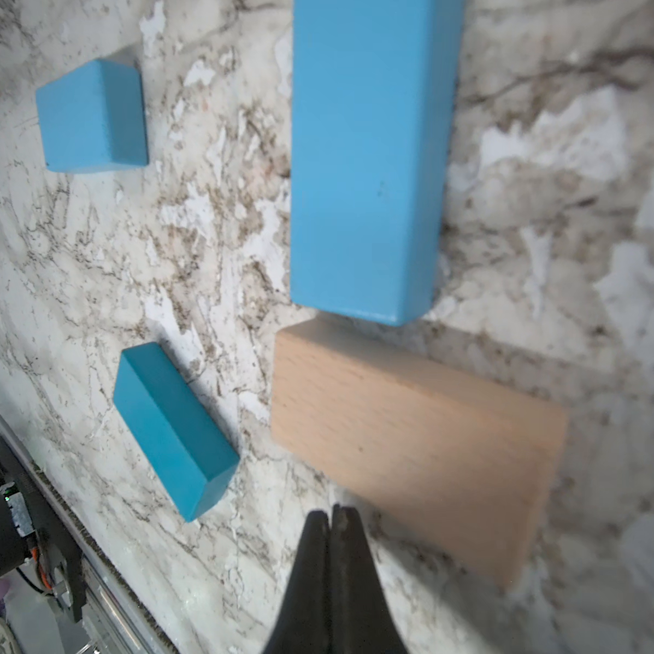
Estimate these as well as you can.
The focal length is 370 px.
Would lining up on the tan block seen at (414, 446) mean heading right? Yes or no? Yes.
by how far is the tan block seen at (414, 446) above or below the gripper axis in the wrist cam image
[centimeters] Up: 3.7 cm.
